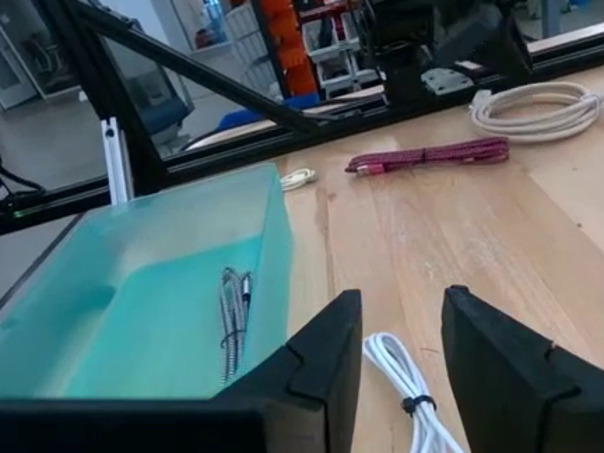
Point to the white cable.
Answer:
(422,410)

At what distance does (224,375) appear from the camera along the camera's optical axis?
0.987 feet

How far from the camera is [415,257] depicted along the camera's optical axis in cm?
34.1

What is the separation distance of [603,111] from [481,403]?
0.484 metres

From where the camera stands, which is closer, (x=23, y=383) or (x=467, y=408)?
(x=467, y=408)

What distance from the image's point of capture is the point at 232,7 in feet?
8.313

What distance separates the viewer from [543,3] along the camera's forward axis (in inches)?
86.71

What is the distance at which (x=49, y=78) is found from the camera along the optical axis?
5476mm

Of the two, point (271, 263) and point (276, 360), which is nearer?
point (276, 360)

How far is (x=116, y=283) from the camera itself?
1.475 feet

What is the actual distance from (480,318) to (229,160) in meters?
0.562

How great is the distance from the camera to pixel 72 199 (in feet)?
2.182

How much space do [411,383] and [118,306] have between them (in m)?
0.288

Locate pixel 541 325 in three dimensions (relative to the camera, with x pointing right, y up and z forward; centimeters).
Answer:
(14.2, -5.8, 25.0)

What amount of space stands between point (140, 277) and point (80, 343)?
8.2cm

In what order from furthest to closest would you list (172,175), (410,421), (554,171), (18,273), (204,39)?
(204,39), (18,273), (172,175), (554,171), (410,421)

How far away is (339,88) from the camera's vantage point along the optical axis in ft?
7.058

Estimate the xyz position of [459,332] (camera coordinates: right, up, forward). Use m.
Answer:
(0.031, -0.021, 0.086)
